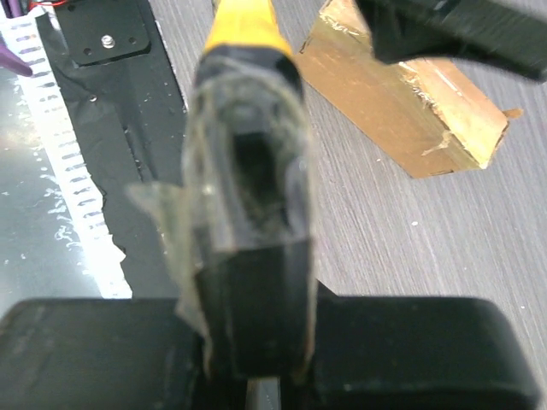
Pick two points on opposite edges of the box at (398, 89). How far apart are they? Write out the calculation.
True size: about 17.9 cm
Endpoints: (319, 17), (484, 167)
Size in pixels = sqrt((484 - 319)^2 + (167 - 17)^2) = 223 px
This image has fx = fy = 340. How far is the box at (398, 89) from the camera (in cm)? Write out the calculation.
Distance = focal length * true size / size in pixels = 340 * 17.9 / 223 = 27.3 cm
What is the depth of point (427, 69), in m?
0.262
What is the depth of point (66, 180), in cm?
29.9
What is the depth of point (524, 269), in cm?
39.2
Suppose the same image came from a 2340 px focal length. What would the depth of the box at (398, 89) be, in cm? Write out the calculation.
Distance = focal length * true size / size in pixels = 2340 * 17.9 / 223 = 187.8 cm
